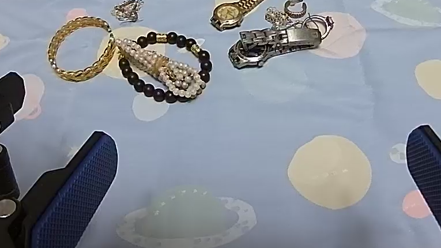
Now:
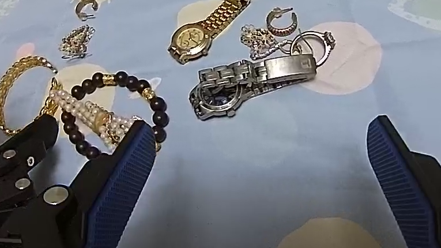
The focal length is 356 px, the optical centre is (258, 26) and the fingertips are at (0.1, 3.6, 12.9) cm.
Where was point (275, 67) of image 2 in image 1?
[293, 35]
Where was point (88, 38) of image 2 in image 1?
[138, 8]
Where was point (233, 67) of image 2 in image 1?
[264, 31]
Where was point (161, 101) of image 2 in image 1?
[207, 53]
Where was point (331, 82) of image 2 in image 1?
[330, 50]
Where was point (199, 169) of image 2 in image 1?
[234, 102]
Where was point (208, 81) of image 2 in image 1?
[247, 38]
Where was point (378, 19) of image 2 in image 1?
[363, 13]
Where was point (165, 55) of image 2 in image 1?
[207, 23]
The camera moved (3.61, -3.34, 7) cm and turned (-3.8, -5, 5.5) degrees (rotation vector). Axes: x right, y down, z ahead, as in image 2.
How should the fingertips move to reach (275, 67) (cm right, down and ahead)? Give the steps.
Same point in image 1: (293, 35)
Lens distortion: small
Without the rotation = (293, 35) rotated by (3.8, 5, -5.5) degrees = (324, 6)
Shift in y = 6 - 67 = -61 px
Pixels from centre = 6 - 26 = -20 px
Depth = (focal length * move down - pixels from centre * move ahead) / shift = (356 * (-3.34) - (-20) * 7) / (-61) = (-1189.04 - (-140)) / (-61) = -1049.04 / (-61) = 17.2 cm
Right of the camera = (x - centre x) * depth / focal length = (275 - 258) * 17.2 / 356 = 0.8 cm
Down from the camera = (y - centre y) * depth / focal length = (67 - 26) * 17.2 / 356 = 2.0 cm
Offset = (right, down, depth) - fingertips = (0.8, 2.0, 17.2) - (0.1, 3.6, 12.9) = (0.7, -1.6, 4.3) cm
Would the fingertips close on that exact spot? no
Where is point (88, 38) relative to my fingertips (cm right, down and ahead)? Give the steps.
Same point in image 1: (138, 8)
Lens distortion: too large to triangulate
Estimated depth: about 21.5 cm
Right of the camera: about -11.2 cm
Down from the camera: about 0.8 cm
Offset = (right, down, depth) - fingertips = (-11.2, 0.8, 21.5) - (0.1, 3.6, 12.9) = (-11.3, -2.8, 8.6) cm
Would the fingertips close on that exact spot? no
